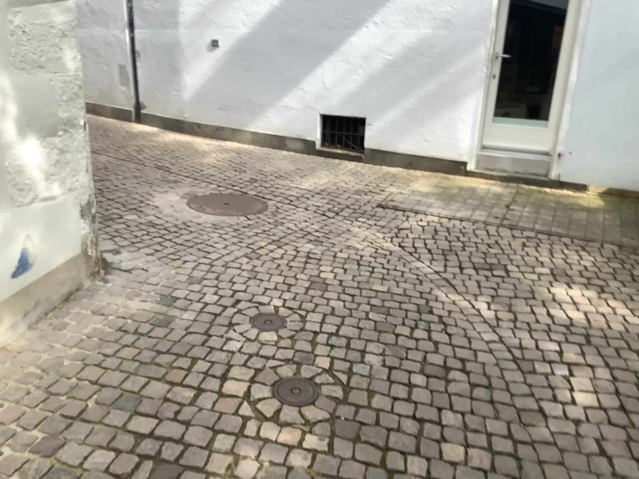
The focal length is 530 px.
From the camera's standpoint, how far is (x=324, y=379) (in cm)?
237

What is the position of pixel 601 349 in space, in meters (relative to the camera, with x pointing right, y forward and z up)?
(1.51, 2.78, -0.57)

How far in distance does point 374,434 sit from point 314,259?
1821 millimetres

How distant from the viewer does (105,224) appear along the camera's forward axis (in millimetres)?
4020

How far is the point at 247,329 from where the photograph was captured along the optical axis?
108 inches

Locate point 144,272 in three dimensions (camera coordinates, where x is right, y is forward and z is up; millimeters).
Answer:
(-1058, 3305, -201)

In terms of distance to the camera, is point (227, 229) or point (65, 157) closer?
point (65, 157)

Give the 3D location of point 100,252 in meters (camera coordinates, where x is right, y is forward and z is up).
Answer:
(-1.40, 3.47, -0.08)

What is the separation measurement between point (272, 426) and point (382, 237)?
97.1 inches

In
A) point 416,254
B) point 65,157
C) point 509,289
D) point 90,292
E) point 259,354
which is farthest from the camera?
point 416,254

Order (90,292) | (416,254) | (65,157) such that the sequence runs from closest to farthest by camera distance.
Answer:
(65,157), (90,292), (416,254)

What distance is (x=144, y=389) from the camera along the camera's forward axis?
222 cm

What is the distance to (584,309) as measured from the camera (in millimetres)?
3195

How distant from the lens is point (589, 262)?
3.89 metres

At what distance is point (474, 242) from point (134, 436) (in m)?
3.08

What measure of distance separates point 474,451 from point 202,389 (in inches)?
44.2

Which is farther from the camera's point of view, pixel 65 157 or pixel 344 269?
pixel 344 269

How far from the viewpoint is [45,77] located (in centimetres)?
249

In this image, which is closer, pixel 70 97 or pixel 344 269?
pixel 70 97

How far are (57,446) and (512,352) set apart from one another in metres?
2.11

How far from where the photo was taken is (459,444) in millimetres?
2043

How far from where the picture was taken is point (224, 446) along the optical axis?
1.94 m

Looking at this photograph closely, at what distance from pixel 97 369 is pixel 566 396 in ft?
6.88
